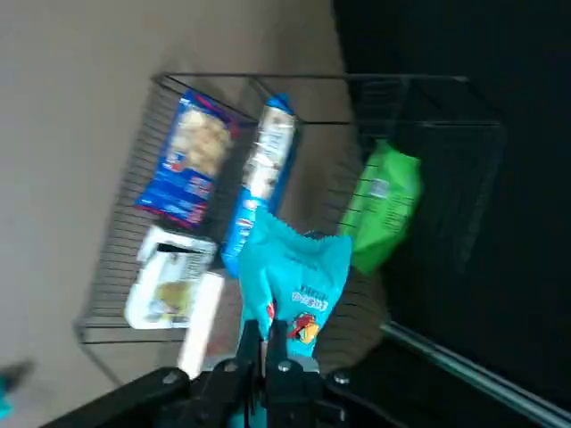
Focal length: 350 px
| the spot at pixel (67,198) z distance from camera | 19 inches |
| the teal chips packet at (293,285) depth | 6 inches |
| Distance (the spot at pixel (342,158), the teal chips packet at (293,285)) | 26 inches |
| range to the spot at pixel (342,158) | 31 inches |
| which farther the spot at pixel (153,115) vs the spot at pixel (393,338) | The spot at pixel (393,338) |
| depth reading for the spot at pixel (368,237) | 12 inches |
